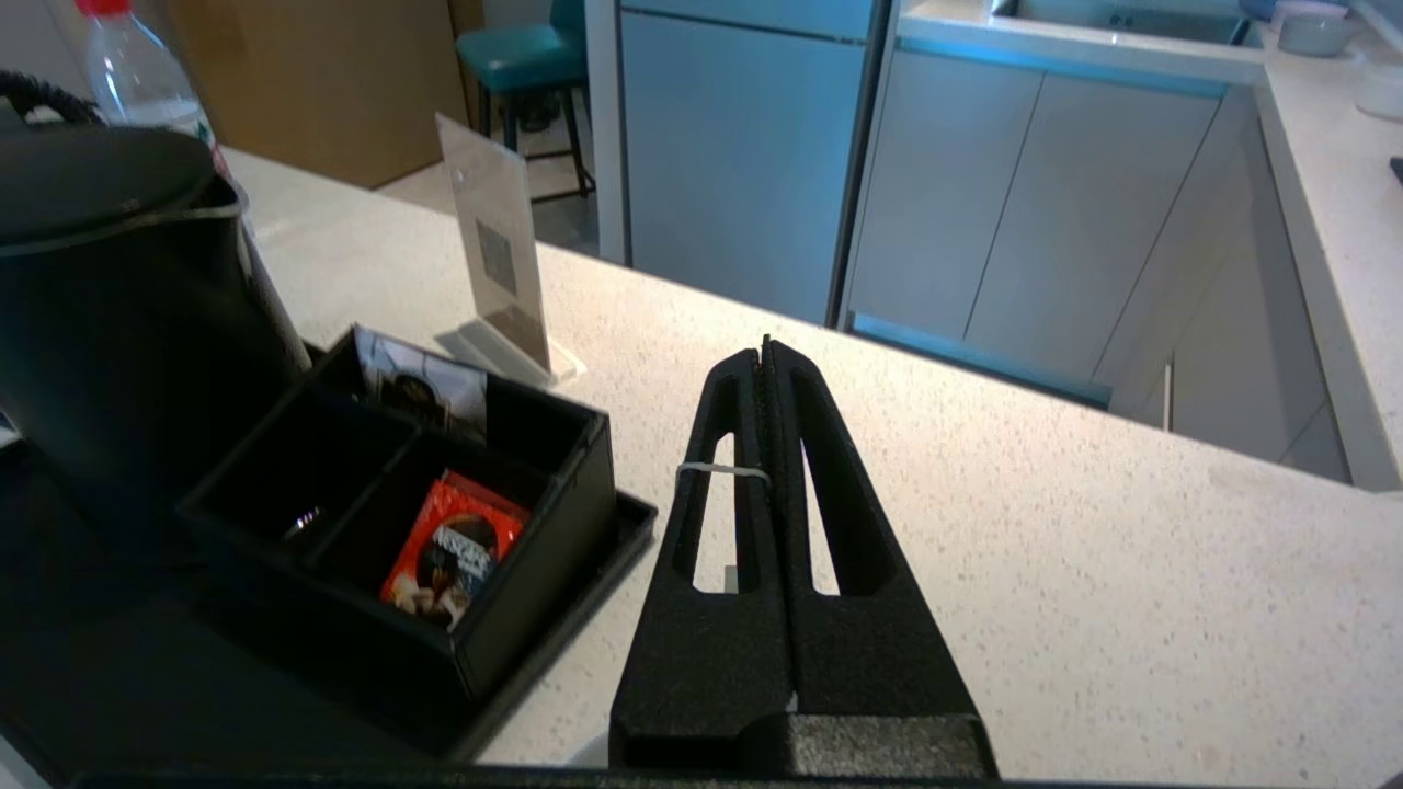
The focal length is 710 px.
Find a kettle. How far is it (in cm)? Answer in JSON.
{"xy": [154, 357], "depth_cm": 30.9}
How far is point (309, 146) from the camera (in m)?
2.398
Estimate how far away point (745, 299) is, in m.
1.761
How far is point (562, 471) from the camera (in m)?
0.308
